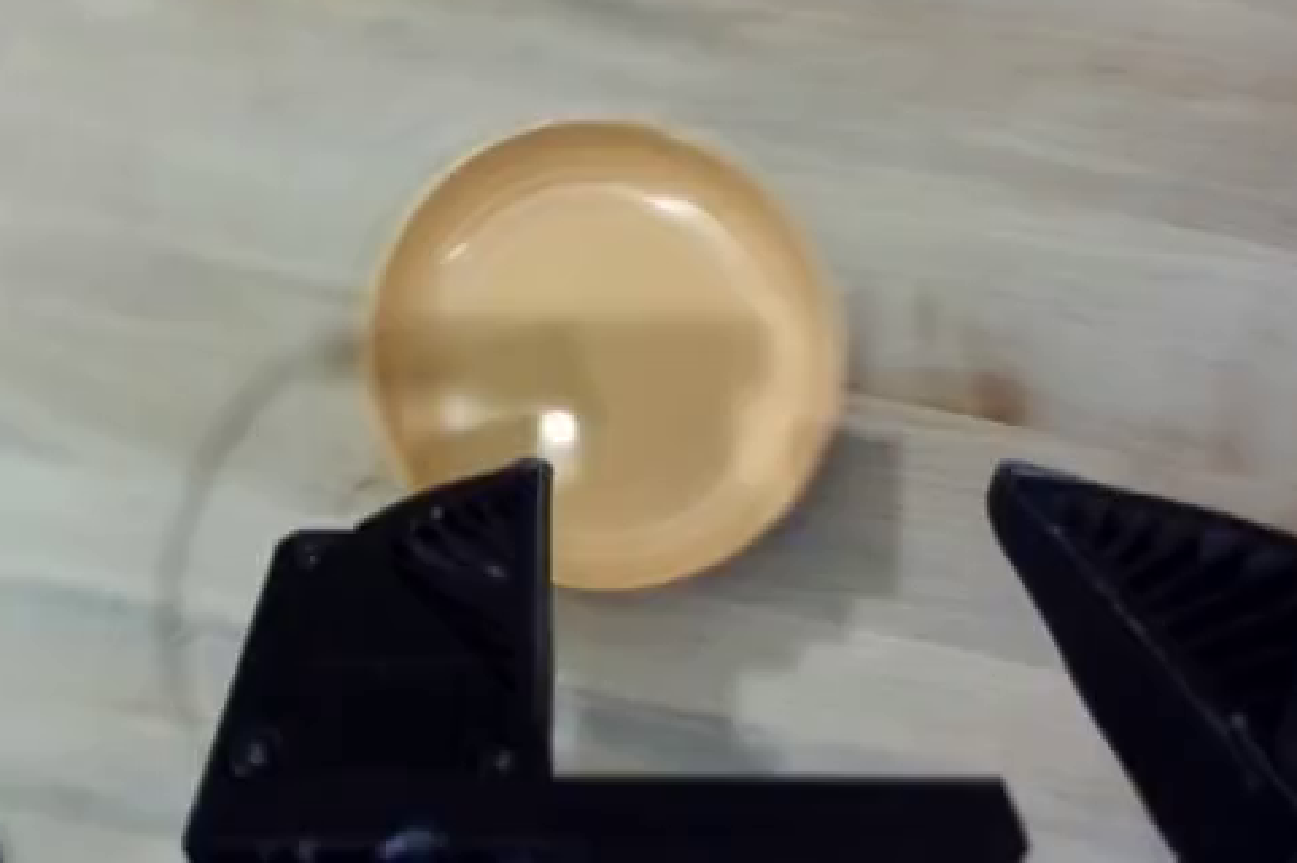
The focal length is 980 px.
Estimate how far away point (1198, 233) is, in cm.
39.4
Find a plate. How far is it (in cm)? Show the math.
Location: (608, 333)
Opposite edges: (408, 216), (805, 481)
Size in pixels = √((805 − 408)² + (481 − 216)²) = 477 px
True size ≈ 18.8 cm
Distance from the camera = focal length × true size ÷ size in pixels = 980 × 18.8 ÷ 477 = 38.6 cm
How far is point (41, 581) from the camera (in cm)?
38.3
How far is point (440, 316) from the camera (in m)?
0.386
